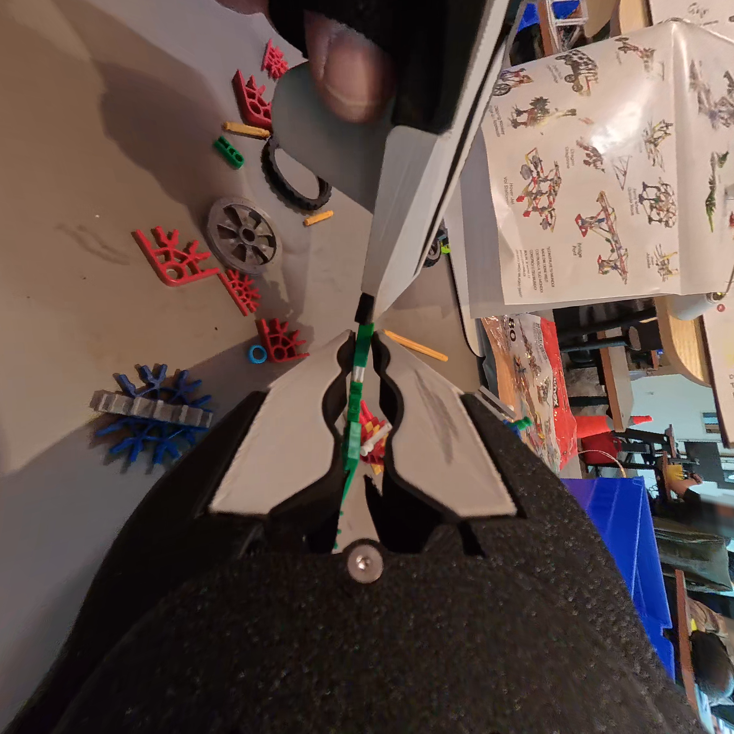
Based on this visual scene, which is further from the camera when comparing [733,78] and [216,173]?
[733,78]

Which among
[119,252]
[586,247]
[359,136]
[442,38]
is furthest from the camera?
[586,247]

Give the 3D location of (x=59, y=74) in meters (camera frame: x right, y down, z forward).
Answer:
(-0.116, -0.111, 0.116)

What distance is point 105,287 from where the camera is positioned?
0.388ft

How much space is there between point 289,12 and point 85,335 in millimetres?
119

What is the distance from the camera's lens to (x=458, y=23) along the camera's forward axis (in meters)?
0.062

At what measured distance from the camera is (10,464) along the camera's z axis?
9.6cm

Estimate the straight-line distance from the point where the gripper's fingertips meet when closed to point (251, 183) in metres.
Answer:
0.108

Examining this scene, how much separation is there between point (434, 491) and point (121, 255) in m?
0.145

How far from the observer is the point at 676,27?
0.212 meters

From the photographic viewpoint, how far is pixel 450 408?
91mm

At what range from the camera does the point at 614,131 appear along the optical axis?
0.659 feet

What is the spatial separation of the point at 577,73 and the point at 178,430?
31.8 centimetres

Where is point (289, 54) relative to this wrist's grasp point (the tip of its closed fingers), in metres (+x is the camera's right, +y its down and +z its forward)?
(-0.051, -0.188, 0.047)

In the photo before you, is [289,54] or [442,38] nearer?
[442,38]

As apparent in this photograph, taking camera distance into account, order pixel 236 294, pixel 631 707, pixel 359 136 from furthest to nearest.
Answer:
pixel 236 294 → pixel 359 136 → pixel 631 707

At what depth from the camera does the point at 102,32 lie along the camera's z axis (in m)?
0.128

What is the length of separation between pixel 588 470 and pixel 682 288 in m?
4.534

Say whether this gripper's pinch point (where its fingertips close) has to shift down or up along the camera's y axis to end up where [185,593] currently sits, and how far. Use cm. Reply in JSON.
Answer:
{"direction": "down", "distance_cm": 5.0}

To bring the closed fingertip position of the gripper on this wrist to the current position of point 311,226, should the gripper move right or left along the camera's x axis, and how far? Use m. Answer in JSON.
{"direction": "left", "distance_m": 0.036}

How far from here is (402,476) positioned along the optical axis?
0.232ft

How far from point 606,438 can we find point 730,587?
5.373 ft

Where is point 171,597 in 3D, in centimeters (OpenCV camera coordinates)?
(-3.0, 3.5, 4.7)

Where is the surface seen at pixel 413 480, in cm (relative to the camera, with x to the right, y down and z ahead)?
(1.0, 2.6, 7.0)

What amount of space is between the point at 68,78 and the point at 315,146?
110 millimetres

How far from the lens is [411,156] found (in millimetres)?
80
